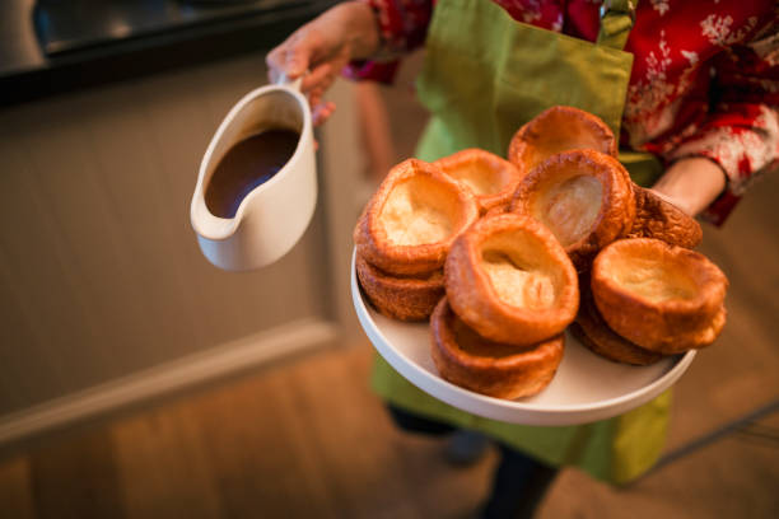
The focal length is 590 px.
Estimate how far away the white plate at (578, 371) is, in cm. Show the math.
Opposite edges: (348, 276), (682, 376)
Actual span ~ 33.2 cm
Apparent span = sqrt((682 - 348)**2 + (376 - 276)**2) = 349 px
Depth = focal length * actual span / apparent span = 590 * 33.2 / 349 = 56.1 cm
